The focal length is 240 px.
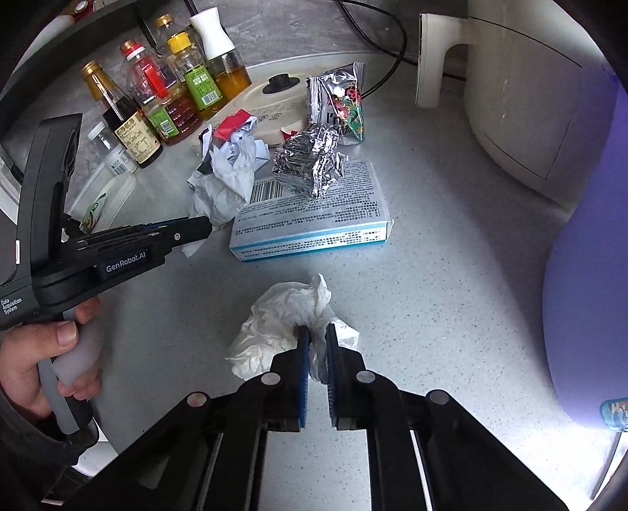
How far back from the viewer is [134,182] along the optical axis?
1.000 ft

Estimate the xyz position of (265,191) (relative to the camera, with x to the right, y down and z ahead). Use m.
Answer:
(-0.036, -0.058, 0.172)

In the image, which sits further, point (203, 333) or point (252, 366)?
point (203, 333)

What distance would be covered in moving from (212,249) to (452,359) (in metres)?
0.19

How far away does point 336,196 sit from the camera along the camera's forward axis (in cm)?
15.3

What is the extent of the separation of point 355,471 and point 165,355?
15.4cm

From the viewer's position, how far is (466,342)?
114mm

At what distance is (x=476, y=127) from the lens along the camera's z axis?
0.16 metres

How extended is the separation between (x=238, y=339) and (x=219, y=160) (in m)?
0.12

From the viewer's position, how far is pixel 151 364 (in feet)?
0.50

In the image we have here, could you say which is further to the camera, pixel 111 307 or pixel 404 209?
pixel 111 307

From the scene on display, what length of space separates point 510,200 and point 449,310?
0.12 meters

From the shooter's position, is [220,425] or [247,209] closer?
[220,425]

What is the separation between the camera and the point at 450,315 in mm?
124

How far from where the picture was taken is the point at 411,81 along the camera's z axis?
0.853 ft

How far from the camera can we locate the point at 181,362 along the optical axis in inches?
5.82

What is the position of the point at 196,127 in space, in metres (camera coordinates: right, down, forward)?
(-0.208, -0.252, 0.337)

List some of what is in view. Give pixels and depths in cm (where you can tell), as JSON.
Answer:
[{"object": "white-and-blue printed cardboard box", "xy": [314, 216], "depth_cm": 15.0}, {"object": "purple bin", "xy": [589, 252]}]
